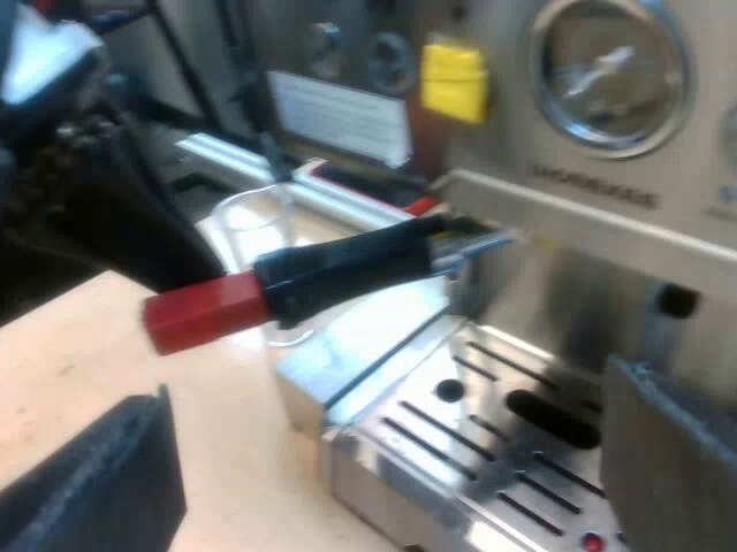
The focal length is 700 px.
- How far does the camera sit from the slotted drip tray near (485, 426) in cm?
- 39 centimetres or so.
- Do you think the round gauge near (610, 69) or the holder near (380, 255) is closer to the camera?
- The round gauge is the nearer one.
- Let me check the distance from the yellow tag near (453, 75) to the slotted drip tray near (485, 426). I need it in cm.
- Approximately 23 centimetres.
- Let me know the depth of the white panel near (339, 116). I need it in cm.
- Close to 26 centimetres.
- camera to the desk near (232, 459) distance pls
I need it in cm.
- The depth is 46 centimetres.
- Who's farther from the camera here, the yellow tag near (453, 75) or point (592, 18)?
- The yellow tag near (453, 75) is further.
- Tell me how far into the scene point (643, 167) sits, measured from the camera. I need it in cm.
- Close to 19 centimetres.
